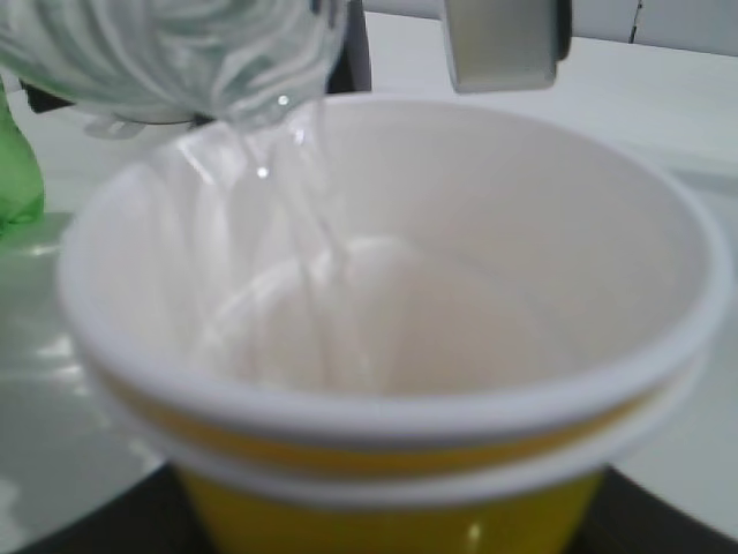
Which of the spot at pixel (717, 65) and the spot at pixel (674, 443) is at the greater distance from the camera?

the spot at pixel (717, 65)

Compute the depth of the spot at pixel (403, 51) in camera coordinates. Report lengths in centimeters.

50.1cm

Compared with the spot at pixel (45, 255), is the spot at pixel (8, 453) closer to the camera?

yes

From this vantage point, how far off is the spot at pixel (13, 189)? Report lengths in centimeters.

24.8cm

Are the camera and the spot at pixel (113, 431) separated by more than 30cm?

no

